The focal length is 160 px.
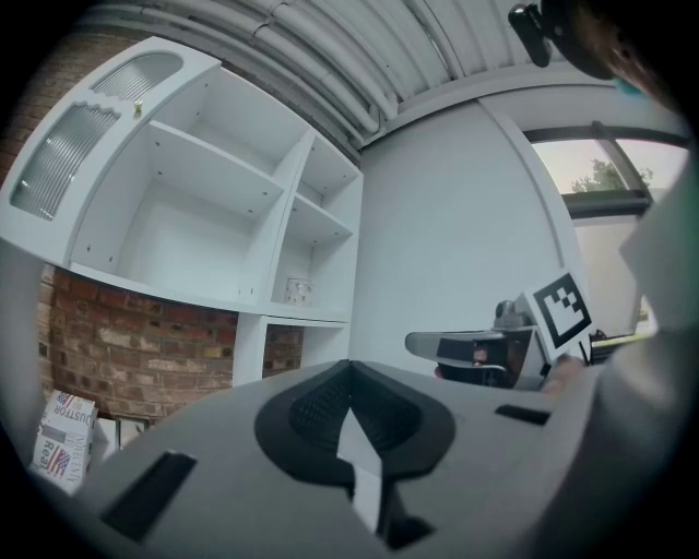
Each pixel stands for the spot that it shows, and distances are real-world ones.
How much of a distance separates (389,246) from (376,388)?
0.900m

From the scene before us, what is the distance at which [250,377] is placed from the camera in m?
0.325

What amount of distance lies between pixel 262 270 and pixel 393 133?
1.544 metres

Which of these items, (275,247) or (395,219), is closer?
(275,247)

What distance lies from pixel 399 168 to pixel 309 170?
0.685 meters

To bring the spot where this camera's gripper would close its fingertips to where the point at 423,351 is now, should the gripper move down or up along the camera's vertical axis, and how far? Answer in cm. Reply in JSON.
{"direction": "down", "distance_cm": 2.2}

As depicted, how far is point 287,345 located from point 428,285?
71.1 centimetres

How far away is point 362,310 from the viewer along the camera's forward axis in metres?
0.926

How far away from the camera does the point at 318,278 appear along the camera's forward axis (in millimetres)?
676

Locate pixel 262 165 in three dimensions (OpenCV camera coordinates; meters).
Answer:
(-0.364, -0.477, 0.560)

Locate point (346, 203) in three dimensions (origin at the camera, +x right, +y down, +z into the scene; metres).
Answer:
(-0.014, -0.331, 0.679)

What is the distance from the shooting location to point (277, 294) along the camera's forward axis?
0.608 metres

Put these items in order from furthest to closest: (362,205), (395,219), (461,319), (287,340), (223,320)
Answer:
(362,205) > (395,219) > (287,340) > (461,319) > (223,320)

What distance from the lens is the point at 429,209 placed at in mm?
808

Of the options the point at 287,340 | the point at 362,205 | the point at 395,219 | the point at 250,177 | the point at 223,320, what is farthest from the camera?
the point at 362,205

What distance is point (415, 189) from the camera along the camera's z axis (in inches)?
34.93

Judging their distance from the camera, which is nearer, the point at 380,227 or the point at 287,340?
the point at 287,340

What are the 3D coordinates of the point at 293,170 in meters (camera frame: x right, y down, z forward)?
(-0.167, -0.320, 0.419)

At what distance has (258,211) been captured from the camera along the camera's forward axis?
0.486 metres

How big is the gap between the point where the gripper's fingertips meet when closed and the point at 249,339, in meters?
0.377

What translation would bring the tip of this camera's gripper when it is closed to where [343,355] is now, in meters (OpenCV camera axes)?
(-0.029, 0.197, 0.404)

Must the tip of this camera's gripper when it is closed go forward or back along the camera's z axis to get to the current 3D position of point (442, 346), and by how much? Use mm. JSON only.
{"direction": "forward", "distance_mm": 33}

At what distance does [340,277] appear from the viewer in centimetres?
59.9

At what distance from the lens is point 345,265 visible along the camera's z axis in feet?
1.951

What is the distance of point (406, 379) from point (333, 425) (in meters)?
0.059

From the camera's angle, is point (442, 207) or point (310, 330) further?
point (442, 207)

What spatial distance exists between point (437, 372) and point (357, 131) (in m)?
1.417
